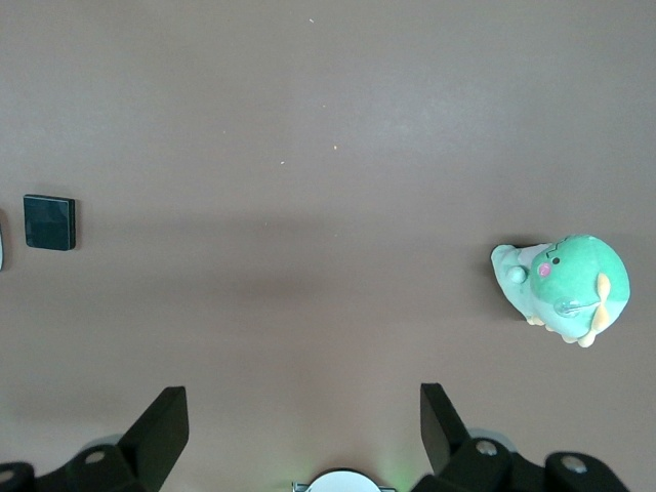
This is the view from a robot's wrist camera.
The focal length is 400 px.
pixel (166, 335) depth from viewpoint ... 67.0 centimetres.
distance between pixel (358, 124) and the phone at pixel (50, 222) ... 50.2 centimetres.
